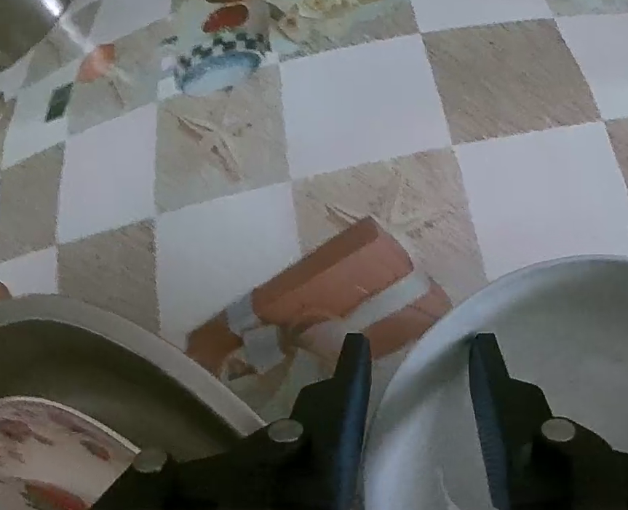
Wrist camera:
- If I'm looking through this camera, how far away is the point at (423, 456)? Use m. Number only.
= 0.113
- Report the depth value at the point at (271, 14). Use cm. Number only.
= 20.4
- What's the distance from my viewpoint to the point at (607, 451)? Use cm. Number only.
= 6.1
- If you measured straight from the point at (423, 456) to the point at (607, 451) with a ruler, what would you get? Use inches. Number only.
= 2.4
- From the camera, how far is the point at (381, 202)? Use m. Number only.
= 0.166
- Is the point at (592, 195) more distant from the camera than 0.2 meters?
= No
